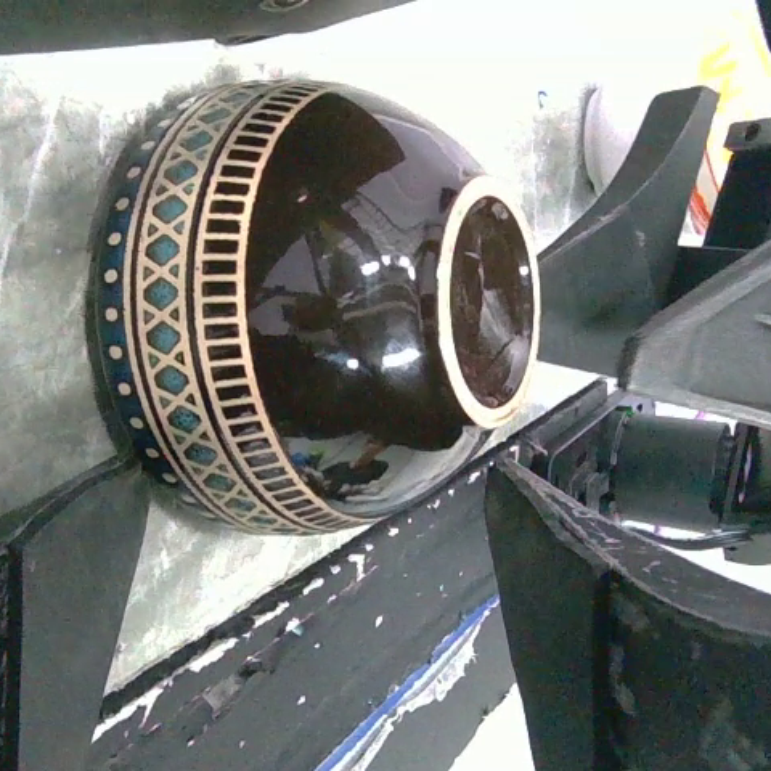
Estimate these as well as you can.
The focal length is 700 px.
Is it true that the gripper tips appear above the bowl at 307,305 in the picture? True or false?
false
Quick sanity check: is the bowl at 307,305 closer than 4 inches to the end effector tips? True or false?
true
